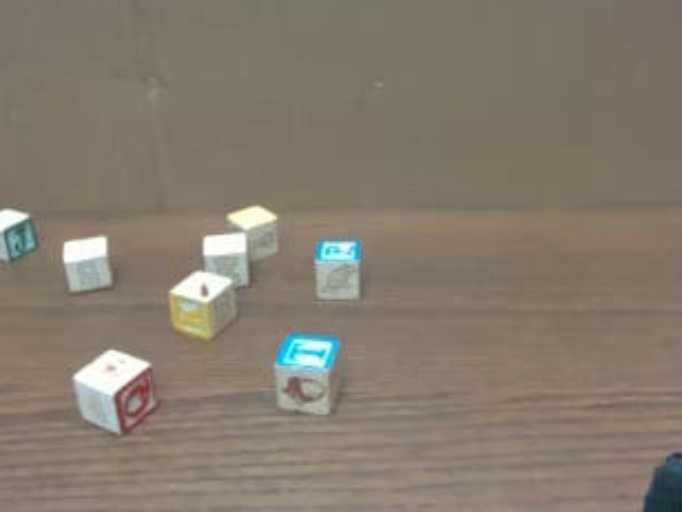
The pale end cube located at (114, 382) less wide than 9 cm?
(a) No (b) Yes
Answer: b
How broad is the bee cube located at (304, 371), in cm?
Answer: 3.3 cm.
